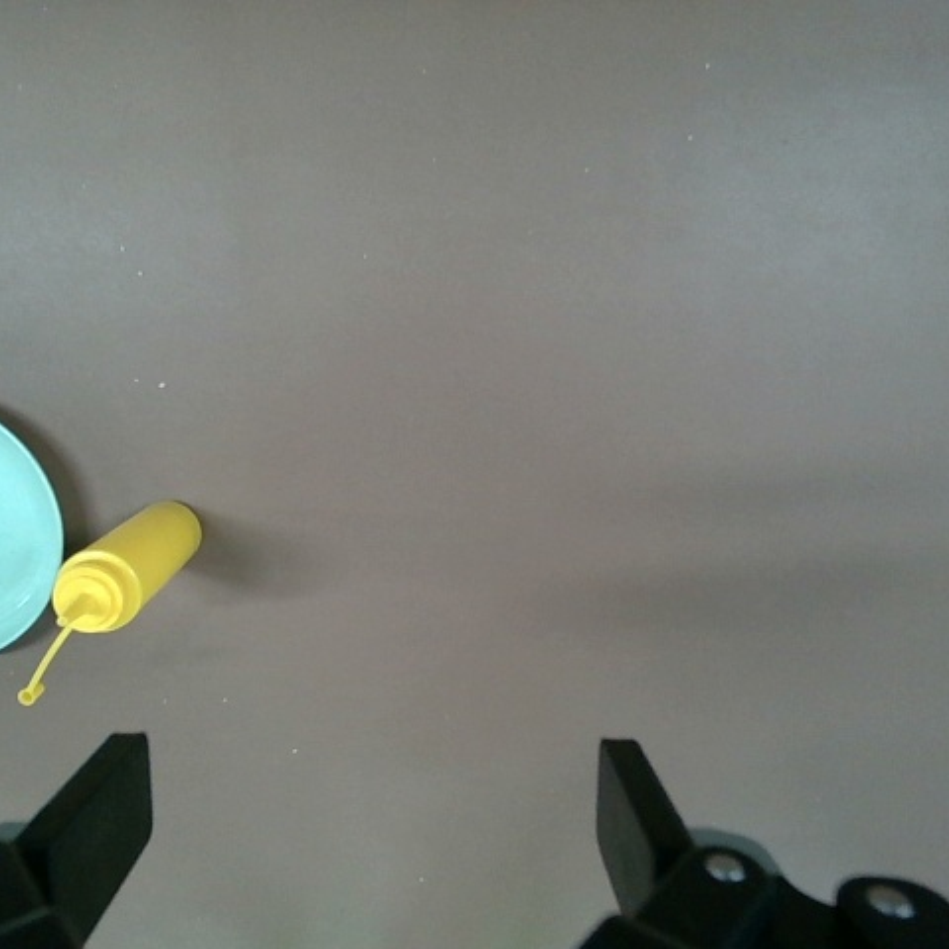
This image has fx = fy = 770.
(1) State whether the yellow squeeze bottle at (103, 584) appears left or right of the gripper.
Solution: left
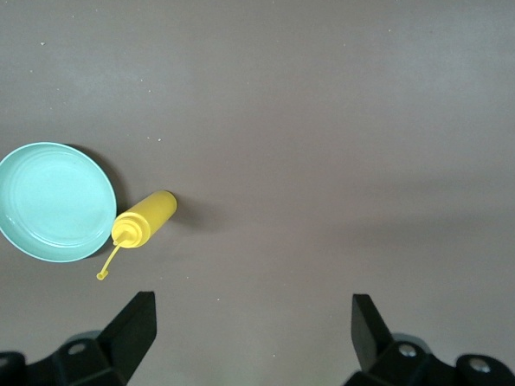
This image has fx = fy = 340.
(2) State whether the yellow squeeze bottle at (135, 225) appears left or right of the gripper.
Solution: left
